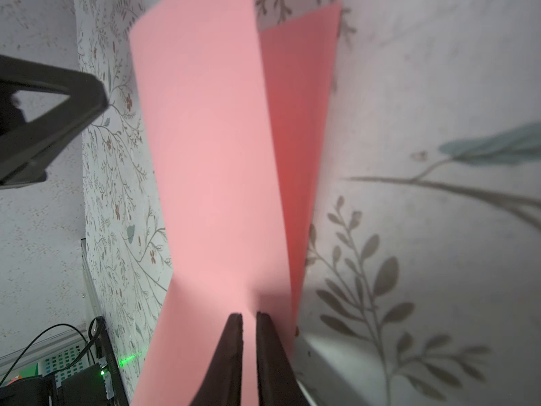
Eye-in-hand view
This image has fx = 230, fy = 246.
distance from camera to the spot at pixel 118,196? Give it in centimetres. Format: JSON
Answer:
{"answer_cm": 24.2}
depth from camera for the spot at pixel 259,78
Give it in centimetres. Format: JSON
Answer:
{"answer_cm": 7.7}
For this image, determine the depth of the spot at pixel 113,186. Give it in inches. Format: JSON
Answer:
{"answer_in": 9.9}
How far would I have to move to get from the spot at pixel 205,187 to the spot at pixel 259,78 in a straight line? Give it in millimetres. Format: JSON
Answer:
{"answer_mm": 53}
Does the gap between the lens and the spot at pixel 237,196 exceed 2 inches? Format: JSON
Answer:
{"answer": true}
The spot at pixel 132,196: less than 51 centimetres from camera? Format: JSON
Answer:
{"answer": true}
